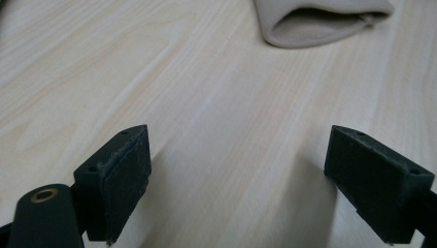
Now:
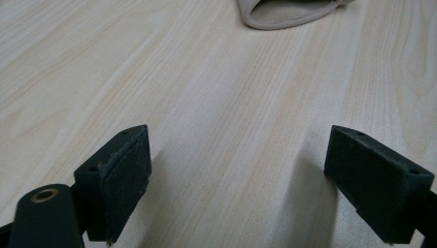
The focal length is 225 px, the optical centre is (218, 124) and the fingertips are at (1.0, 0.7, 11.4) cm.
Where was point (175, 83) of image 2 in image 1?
[189, 102]
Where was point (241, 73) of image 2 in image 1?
[259, 94]
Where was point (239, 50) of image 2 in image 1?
[258, 68]
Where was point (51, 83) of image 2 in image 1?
[61, 94]
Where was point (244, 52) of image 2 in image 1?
[263, 71]
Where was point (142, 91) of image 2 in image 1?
[154, 108]
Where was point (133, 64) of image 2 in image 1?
[146, 78]
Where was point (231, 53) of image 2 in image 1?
[249, 71]
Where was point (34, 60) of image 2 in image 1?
[46, 68]
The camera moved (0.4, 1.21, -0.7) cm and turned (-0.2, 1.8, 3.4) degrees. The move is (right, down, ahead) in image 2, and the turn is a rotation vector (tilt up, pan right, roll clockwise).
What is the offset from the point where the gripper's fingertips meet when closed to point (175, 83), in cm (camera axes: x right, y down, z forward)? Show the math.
Match in image 1: (189, 102)
Lens distortion: small
With the camera's turn undone = (189, 102) rotated by (0.2, -1.8, -3.4) degrees = (180, 103)
Disparity in y = 103 − 83 = 20 px
Pixels from centre = 103 − 124 = -21 px
Depth = (focal length × move down − pixels from centre × move ahead) / disparity = (225 × 1.21 − (-21) × (-0.7)) / 20 = (272.25 − 14.7) / 20 = 257.55 / 20 = 12.9 cm
Right of the camera = (x − centre x) × depth / focal length = (175 − 218) × 12.9 / 225 = -2.5 cm
Down from the camera = (y − centre y) × depth / focal length = (83 − 124) × 12.9 / 225 = -2.4 cm
Offset = (right, down, depth) − fingertips = (-2.5, -2.4, 12.9) − (1.0, 0.7, 11.4) = (-3.5, -3.1, 1.5) cm
If I closed now, would that point be between the fingertips? no
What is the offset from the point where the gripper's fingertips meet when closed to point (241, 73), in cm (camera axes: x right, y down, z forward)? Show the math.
Match in image 1: (259, 94)
Lens distortion: small
With the camera's turn undone = (259, 94) rotated by (0.2, -1.8, -3.4) degrees = (250, 91)
Disparity in y = 91 − 73 = 18 px
Pixels from centre = 91 − 124 = -33 px
Depth = (focal length × move down − pixels from centre × move ahead) / disparity = (225 × 1.21 − (-33) × (-0.7)) / 18 = (272.25 − 23.1) / 18 = 249.15 / 18 = 13.8 cm
Right of the camera = (x − centre x) × depth / focal length = (241 − 218) × 13.8 / 225 = 1.4 cm
Down from the camera = (y − centre y) × depth / focal length = (73 − 124) × 13.8 / 225 = -3.1 cm
Offset = (right, down, depth) − fingertips = (1.4, -3.1, 13.8) − (1.0, 0.7, 11.4) = (0.4, -3.8, 2.4) cm
If I closed now, would that point be between the fingertips? no
